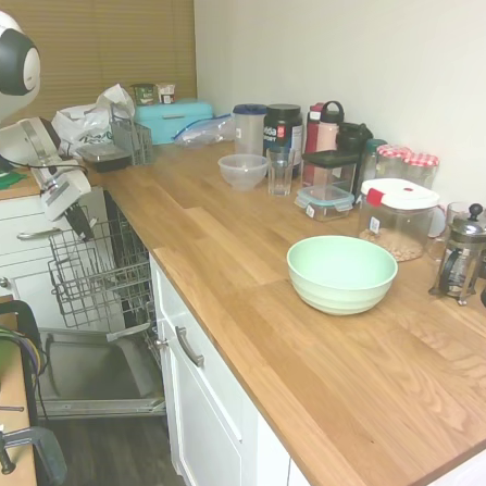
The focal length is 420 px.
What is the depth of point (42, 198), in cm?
119.9
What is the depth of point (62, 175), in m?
1.104
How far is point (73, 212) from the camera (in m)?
1.158
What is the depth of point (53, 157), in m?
1.137
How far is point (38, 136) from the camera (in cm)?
104.1
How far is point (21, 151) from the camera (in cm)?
103.4
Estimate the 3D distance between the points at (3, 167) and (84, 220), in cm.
23.1
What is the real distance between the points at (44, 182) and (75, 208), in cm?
10.3
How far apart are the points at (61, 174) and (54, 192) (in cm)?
8.4
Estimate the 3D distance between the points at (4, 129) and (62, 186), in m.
0.187
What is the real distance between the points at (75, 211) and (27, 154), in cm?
18.4
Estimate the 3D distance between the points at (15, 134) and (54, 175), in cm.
13.3
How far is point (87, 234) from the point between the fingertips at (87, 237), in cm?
1.3
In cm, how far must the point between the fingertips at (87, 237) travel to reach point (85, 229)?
2.4
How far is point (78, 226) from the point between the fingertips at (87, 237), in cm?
3.8
